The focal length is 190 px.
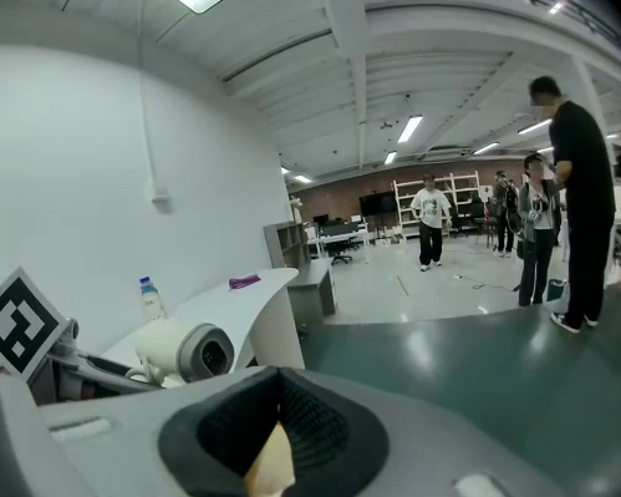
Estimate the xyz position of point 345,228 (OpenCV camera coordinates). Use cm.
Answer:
(85.1, -49.0, 463.5)

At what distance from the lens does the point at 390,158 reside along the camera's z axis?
16.877 ft

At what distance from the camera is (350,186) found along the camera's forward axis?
5.841 m

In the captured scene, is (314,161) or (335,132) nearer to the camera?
(335,132)

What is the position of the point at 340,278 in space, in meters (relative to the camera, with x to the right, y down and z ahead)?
(0.627, 0.610, 3.881)

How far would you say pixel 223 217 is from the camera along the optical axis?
1.262m

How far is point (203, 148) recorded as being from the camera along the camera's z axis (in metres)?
1.147

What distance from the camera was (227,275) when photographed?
1189mm

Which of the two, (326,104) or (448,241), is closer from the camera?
(326,104)

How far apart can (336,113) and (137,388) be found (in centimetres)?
365.9

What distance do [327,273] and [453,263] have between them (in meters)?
2.890

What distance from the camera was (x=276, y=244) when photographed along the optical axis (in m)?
1.806

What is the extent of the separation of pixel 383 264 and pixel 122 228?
446.2cm

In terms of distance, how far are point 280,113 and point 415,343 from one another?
10.551 ft

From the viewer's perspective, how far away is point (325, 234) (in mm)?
4762

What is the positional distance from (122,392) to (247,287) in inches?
32.69

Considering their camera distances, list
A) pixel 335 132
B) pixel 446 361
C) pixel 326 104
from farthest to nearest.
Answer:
1. pixel 335 132
2. pixel 326 104
3. pixel 446 361

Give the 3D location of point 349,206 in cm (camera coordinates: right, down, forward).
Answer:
(122.1, -133.5, 596.0)

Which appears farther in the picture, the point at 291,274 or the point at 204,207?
the point at 204,207

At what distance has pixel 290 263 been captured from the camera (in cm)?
207.4

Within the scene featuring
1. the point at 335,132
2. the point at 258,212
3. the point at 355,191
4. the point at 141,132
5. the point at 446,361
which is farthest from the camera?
the point at 355,191

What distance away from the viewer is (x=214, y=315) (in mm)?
598

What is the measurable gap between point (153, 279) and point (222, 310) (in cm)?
40.6
